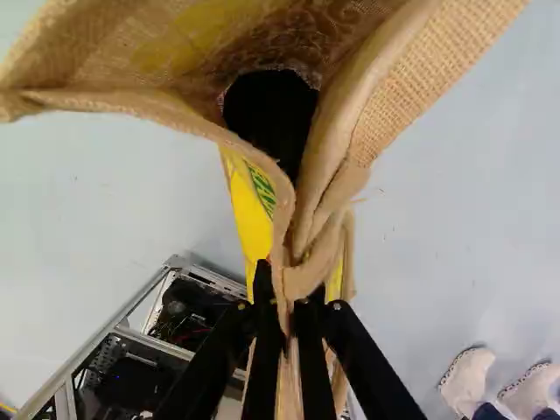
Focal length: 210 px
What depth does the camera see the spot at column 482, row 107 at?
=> About 54.8 cm.
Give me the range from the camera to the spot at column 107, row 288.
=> About 70.7 cm.
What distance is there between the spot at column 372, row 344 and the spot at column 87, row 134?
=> About 80.1 cm.
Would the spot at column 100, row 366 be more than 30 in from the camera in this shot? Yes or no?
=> No.
